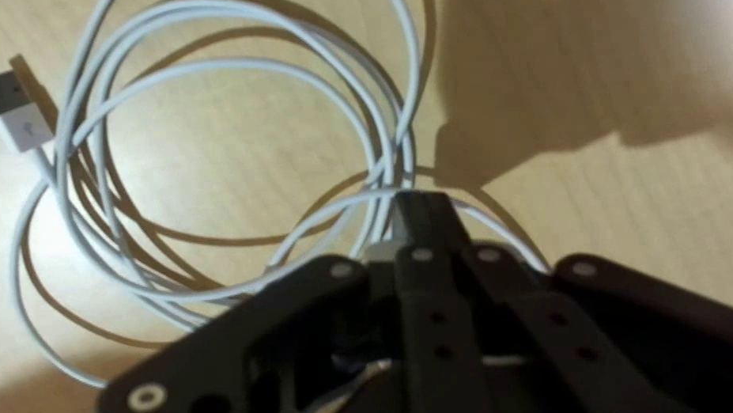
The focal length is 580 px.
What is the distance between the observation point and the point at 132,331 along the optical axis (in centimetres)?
21.8

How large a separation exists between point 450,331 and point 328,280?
30 millimetres

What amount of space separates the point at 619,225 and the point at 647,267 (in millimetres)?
20

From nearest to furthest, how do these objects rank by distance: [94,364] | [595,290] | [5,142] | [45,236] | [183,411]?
[183,411] < [595,290] < [5,142] < [45,236] < [94,364]

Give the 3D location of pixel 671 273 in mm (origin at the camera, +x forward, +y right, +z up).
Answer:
(215, 107, -23)

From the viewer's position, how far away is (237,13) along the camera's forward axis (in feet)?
0.560

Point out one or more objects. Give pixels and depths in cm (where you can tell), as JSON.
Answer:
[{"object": "plug", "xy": [16, 112], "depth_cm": 17.7}, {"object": "white cable", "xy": [207, 7]}]

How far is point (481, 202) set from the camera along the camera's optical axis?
0.202 metres

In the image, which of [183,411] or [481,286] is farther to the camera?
[481,286]

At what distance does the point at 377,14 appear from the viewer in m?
0.176

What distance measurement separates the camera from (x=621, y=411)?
0.263 ft

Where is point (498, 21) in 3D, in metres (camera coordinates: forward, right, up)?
(0.179, 0.040, 0.057)

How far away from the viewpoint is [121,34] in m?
0.174

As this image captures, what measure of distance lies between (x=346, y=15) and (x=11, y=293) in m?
0.157

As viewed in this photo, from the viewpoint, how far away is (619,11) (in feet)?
0.585

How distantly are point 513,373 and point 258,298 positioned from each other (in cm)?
4.8

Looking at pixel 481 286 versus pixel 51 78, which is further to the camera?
pixel 51 78

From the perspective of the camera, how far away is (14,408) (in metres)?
0.230
